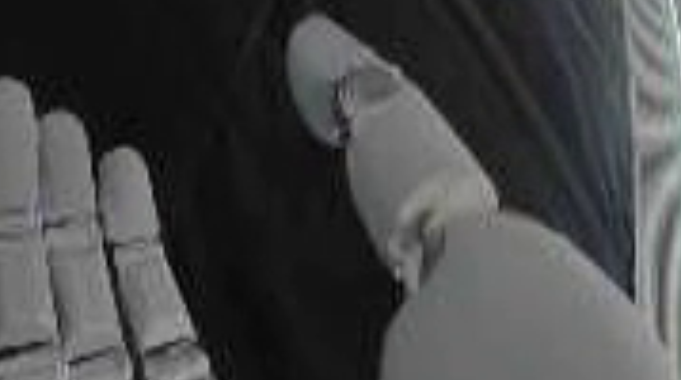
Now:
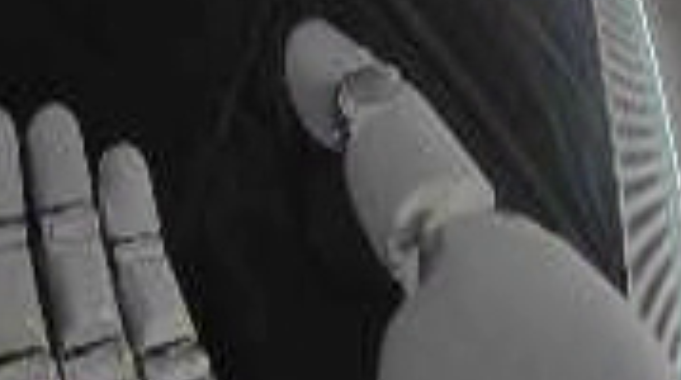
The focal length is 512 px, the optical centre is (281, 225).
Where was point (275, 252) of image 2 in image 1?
[296, 186]
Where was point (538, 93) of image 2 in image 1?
[562, 61]
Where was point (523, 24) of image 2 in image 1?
out of view
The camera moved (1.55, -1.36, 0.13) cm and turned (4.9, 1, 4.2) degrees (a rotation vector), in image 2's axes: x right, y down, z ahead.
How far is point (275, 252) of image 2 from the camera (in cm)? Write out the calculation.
Same point in image 1: (296, 186)
Lens distortion: too large to triangulate
Estimated depth ≈ 69.4 cm
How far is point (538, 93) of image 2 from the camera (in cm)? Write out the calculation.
Same point in image 1: (562, 61)
Lens distortion: too large to triangulate
Estimated depth ≈ 142.8 cm
